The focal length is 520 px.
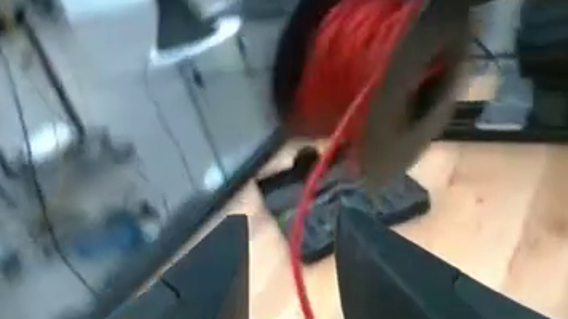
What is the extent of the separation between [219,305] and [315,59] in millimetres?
94

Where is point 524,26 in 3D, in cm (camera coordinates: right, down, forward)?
(25.7, -14.4, 57.3)

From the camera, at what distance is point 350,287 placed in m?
0.096

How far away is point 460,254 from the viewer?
0.527m

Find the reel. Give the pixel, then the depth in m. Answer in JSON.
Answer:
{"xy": [367, 50], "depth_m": 0.153}

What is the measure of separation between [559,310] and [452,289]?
0.434 metres

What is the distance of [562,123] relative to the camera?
0.630m

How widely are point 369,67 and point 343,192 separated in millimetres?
495

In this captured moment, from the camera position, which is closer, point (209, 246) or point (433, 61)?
point (209, 246)

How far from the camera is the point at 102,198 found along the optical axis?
8.538ft

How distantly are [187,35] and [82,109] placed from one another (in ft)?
4.133

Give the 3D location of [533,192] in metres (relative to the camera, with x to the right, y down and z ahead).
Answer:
(0.268, 0.035, 0.580)

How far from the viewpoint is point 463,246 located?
0.535 metres

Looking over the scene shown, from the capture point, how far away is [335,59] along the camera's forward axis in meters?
0.150

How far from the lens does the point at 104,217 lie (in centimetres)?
243.2

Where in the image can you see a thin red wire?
(297, 263)

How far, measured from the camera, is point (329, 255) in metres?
0.577

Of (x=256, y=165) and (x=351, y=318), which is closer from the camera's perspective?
(x=351, y=318)

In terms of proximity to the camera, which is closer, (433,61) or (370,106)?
(370,106)
